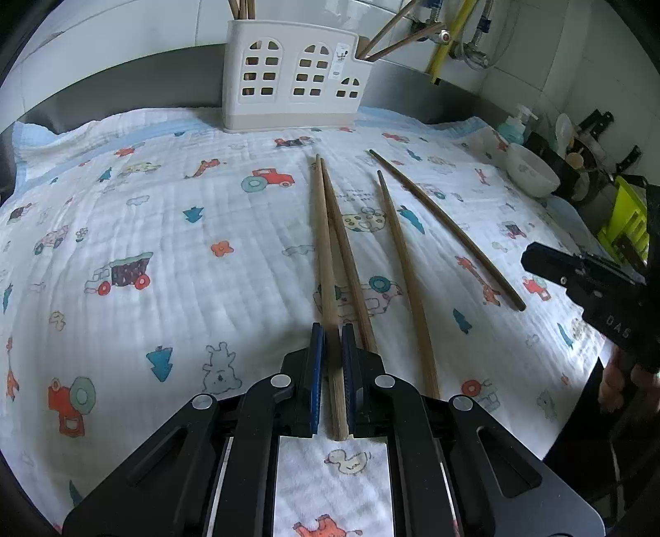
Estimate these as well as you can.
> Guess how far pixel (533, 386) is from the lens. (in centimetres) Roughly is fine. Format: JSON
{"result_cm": 12}
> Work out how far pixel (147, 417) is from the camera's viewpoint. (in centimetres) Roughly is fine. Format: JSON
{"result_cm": 8}
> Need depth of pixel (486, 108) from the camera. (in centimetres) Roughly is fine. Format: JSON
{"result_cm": 47}
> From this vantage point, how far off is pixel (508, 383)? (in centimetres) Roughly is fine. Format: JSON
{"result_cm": 12}
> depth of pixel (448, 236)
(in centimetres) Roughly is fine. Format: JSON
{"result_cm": 20}
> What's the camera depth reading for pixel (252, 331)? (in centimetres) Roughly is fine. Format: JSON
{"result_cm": 12}
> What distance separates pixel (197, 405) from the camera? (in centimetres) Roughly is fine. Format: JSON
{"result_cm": 6}
